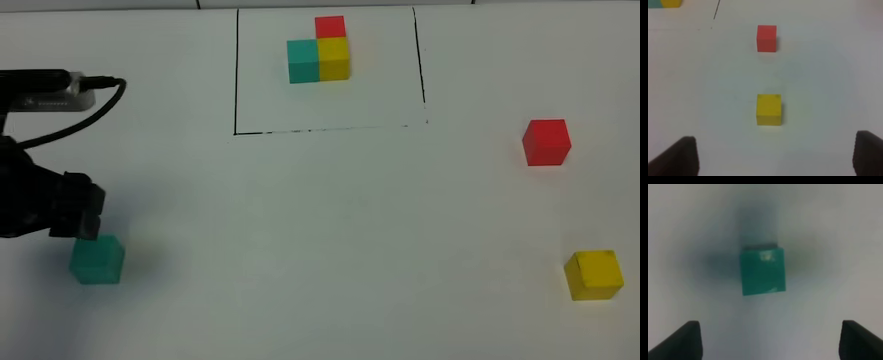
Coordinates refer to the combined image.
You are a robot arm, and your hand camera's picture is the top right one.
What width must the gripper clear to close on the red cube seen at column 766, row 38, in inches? 1.5
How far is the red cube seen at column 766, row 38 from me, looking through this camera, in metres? 0.447
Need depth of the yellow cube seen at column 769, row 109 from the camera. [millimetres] 353
